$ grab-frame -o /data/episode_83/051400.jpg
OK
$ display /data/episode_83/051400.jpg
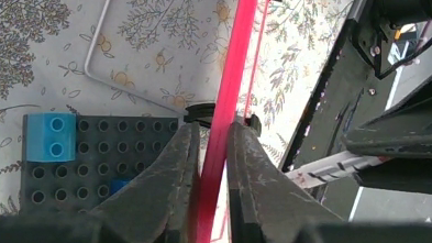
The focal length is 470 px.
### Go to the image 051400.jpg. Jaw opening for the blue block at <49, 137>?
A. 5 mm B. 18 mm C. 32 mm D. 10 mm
C

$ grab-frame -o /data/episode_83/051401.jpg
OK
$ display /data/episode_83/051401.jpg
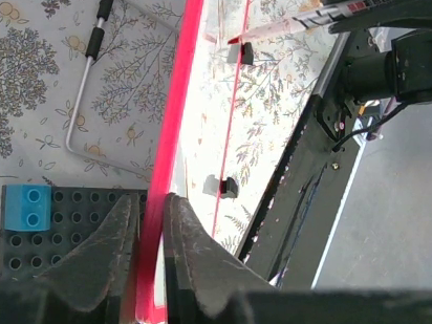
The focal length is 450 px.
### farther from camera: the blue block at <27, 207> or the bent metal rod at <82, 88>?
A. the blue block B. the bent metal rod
B

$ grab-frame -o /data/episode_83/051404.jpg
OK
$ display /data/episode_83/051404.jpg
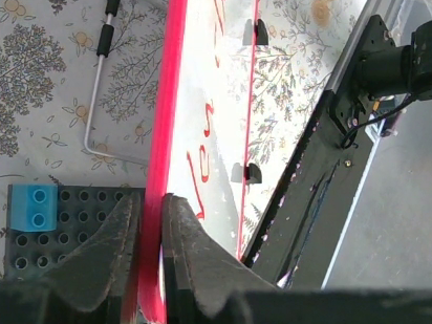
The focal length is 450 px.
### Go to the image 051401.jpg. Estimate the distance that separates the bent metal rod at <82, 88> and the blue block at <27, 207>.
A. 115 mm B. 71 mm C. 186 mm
A

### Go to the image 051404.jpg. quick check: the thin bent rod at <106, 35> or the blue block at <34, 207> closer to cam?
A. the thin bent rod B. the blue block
B

